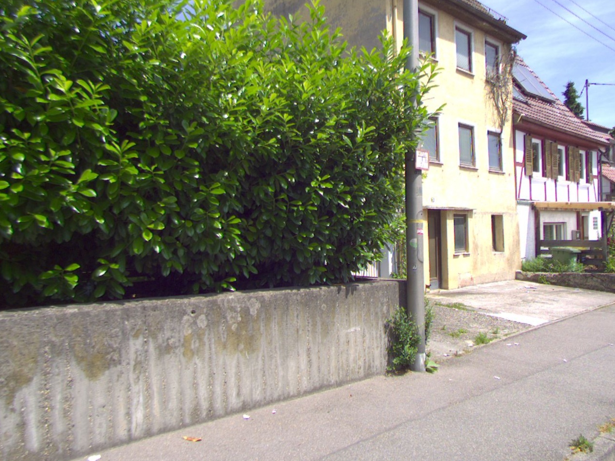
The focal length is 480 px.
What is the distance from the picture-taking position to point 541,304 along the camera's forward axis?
9.69 meters

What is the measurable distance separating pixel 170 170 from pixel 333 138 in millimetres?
1438

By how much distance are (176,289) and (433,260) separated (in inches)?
353

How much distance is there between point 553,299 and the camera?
1030 centimetres

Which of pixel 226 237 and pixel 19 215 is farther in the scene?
pixel 226 237

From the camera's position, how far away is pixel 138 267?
3.40m

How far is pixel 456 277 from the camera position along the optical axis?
1213cm

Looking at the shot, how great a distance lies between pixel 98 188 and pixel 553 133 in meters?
16.6

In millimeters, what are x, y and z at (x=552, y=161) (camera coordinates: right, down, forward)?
(8168, -2208, 16145)

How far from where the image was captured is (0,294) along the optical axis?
10.4ft

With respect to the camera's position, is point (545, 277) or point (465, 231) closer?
point (465, 231)

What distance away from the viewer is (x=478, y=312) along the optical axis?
8267 mm

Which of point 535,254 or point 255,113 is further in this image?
point 535,254

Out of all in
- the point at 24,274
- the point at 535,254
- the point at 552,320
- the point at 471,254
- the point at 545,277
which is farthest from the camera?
the point at 535,254

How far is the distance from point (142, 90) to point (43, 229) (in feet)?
3.38

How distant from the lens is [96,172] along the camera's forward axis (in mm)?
3083

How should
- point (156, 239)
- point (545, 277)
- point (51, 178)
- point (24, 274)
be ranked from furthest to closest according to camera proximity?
1. point (545, 277)
2. point (156, 239)
3. point (24, 274)
4. point (51, 178)

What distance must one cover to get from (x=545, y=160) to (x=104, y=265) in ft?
51.9

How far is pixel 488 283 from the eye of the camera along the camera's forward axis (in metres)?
13.0

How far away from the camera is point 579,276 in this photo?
42.6 ft

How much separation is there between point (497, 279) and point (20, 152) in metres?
12.7

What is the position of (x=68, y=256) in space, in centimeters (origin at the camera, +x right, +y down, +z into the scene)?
(-170, 18, 337)

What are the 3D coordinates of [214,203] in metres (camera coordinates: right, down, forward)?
(-0.69, -0.19, 3.53)
